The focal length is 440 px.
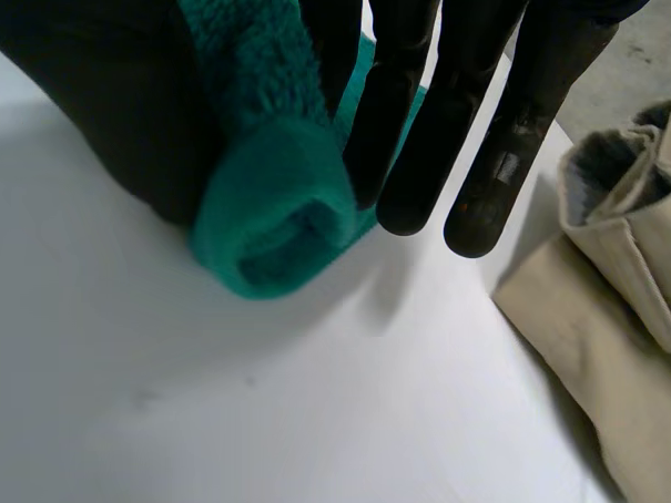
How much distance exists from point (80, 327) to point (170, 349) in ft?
0.061

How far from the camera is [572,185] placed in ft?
0.865

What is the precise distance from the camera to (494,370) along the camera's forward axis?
0.563 feet

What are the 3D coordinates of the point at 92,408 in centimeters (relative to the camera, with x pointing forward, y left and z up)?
(8.5, 4.7, -3.1)

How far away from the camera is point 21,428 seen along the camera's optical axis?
0.076 m

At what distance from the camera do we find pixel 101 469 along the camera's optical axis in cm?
8.2

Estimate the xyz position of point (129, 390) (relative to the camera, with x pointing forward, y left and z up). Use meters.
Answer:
(0.090, 0.042, -0.029)

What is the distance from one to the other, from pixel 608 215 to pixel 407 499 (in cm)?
14.3

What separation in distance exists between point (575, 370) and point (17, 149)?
20.0 centimetres

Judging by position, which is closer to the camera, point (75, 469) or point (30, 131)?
point (75, 469)

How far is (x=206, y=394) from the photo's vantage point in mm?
99

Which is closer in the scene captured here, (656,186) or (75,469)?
(75,469)

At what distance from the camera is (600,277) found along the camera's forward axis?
183mm

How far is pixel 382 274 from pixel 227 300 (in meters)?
0.063

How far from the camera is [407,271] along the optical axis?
16.7cm

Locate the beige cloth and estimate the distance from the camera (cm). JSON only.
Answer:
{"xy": [631, 316], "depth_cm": 17.6}

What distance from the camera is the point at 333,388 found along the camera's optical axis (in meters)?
0.121

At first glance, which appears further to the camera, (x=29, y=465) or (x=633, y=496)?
(x=633, y=496)
